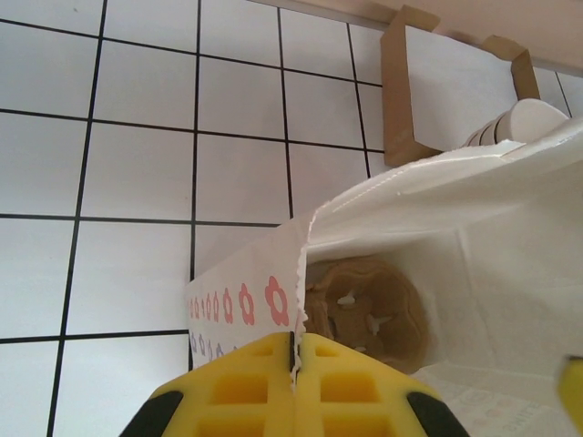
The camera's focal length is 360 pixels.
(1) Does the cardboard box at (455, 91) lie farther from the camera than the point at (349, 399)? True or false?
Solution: true
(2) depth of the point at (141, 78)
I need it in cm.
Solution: 37.6
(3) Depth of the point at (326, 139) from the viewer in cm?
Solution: 42.4
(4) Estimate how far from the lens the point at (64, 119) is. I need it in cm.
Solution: 33.8
